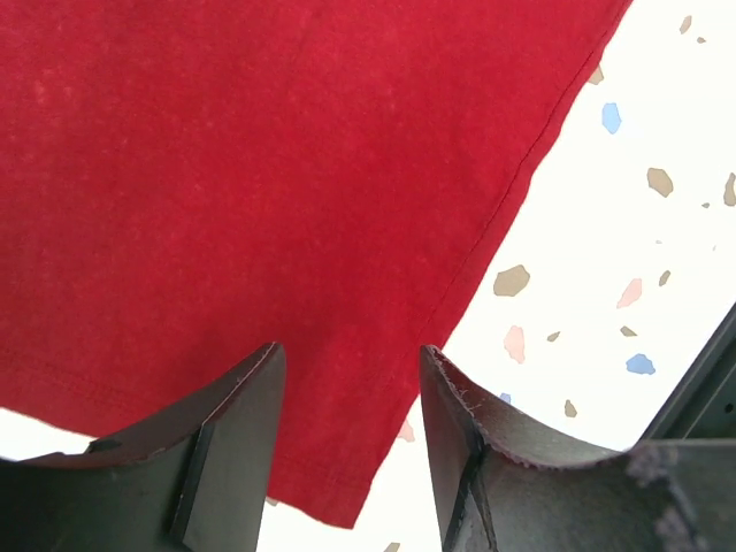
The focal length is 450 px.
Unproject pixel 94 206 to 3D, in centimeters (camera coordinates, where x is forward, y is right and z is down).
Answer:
(18.4, -11.6, -3.0)

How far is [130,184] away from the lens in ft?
0.61

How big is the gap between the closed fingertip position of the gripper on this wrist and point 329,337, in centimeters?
6.7

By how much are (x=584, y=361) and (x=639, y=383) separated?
42 mm

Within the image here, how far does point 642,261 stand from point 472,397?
196mm

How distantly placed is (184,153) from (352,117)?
0.07m

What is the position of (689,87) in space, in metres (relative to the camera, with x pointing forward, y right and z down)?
(0.231, 0.164, -0.100)

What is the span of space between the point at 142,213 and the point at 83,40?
0.07m

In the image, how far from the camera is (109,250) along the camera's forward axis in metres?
0.19

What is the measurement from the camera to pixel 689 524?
0.100 feet

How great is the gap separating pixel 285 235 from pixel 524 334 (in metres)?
0.13

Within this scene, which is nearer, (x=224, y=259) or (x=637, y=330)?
(x=224, y=259)

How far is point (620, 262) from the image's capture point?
0.24m

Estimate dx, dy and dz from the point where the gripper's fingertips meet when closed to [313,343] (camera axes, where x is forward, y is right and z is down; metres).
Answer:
(0.064, -0.021, 0.006)

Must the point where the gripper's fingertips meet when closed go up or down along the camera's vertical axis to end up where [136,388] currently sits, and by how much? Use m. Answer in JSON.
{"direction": "down", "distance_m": 0.024}

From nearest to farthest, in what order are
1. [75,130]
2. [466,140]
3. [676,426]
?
[75,130], [466,140], [676,426]

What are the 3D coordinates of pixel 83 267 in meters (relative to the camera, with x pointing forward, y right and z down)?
(0.187, -0.123, -0.005)

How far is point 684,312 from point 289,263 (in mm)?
225

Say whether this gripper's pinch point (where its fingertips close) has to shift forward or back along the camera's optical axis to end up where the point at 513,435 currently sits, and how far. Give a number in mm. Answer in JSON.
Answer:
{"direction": "back", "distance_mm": 72}

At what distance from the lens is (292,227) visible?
202 millimetres

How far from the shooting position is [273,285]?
20.4 cm

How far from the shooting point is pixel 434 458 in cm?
11.3

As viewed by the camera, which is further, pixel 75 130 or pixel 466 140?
pixel 466 140

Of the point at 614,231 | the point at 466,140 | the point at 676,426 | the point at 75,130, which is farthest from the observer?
the point at 676,426

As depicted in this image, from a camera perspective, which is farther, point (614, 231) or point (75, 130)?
point (614, 231)

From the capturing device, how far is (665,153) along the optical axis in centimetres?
23.5

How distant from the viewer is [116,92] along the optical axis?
0.18 m
